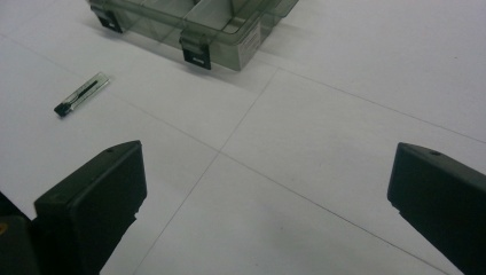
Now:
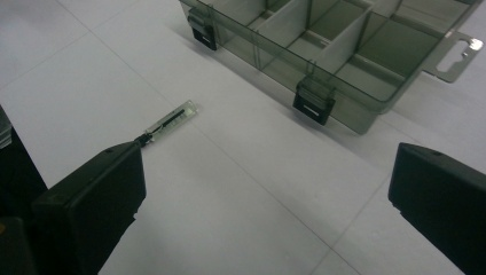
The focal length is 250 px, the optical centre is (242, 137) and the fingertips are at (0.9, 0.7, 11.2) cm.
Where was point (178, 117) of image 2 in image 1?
[93, 87]
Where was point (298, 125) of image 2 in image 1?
[192, 75]
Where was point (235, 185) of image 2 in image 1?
[144, 126]
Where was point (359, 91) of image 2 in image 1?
[217, 31]
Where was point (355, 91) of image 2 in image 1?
[217, 32]
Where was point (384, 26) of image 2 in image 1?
out of view
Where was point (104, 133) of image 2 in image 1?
[27, 112]
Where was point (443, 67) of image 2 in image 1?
[280, 8]
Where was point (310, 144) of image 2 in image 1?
[201, 86]
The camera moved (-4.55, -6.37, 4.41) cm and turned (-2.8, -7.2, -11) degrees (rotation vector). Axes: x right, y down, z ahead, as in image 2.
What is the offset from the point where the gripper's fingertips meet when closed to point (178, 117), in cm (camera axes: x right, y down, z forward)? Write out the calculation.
Match in image 1: (93, 87)
Lens distortion: small
Without the rotation = (93, 87) rotated by (2.8, 7.2, 11) degrees = (144, 54)
Disparity in y = 54 - 117 = -63 px
Pixels from centre = 54 - 137 = -83 px
Depth = (focal length × move down - pixels from centre × move ahead) / disparity = (250 × (-6.37) - (-83) × 4.41) / (-63) = (-1592.5 - (-366.03)) / (-63) = -1226.47 / (-63) = 19.5 cm
Right of the camera = (x - centre x) × depth / focal length = (178 - 242) × 19.5 / 250 = -5.0 cm
Down from the camera = (y - centre y) × depth / focal length = (117 - 137) × 19.5 / 250 = -1.6 cm
From the fingertips = (right, down, depth) - fingertips = (-5.0, -1.6, 19.5) - (0.9, 0.7, 11.2) = (-5.9, -2.3, 8.3) cm
Between the fingers? no
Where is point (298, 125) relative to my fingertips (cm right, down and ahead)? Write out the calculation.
Match in image 1: (192, 75)
Lens distortion: small
Without the rotation = (192, 75) rotated by (2.8, 7.2, 11) degrees = (237, 57)
Disparity in y = 57 - 125 = -68 px
Pixels from centre = 57 - 137 = -80 px
Depth = (focal length × move down - pixels from centre × move ahead) / disparity = (250 × (-6.37) - (-80) × 4.41) / (-68) = (-1592.5 - (-352.8)) / (-68) = -1239.7 / (-68) = 18.2 cm
Right of the camera = (x - centre x) × depth / focal length = (298 - 242) × 18.2 / 250 = 4.1 cm
Down from the camera = (y - centre y) × depth / focal length = (125 - 137) × 18.2 / 250 = -0.9 cm
From the fingertips = (right, down, depth) - fingertips = (4.1, -0.9, 18.2) - (0.9, 0.7, 11.2) = (3.2, -1.6, 7.0) cm
Between the fingers? no
